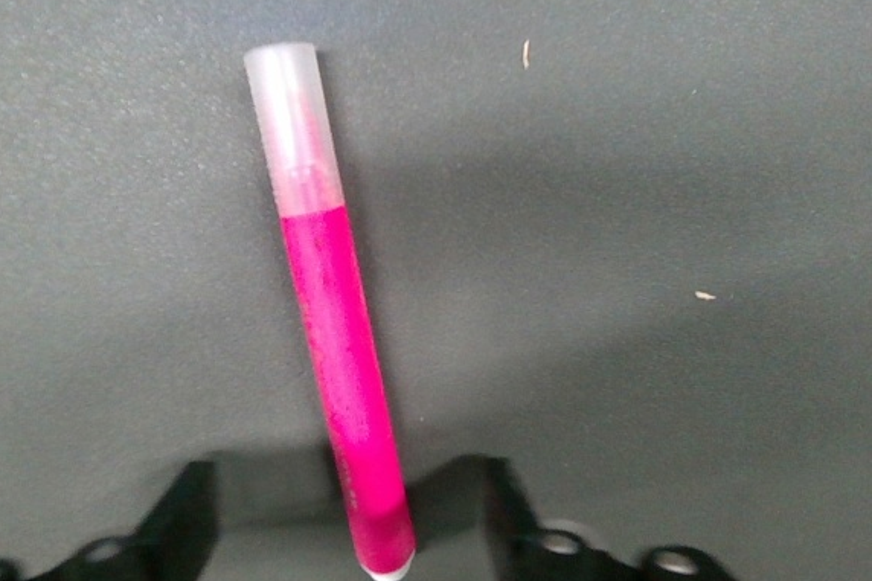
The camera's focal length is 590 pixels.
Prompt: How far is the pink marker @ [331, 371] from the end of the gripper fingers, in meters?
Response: 0.050 m

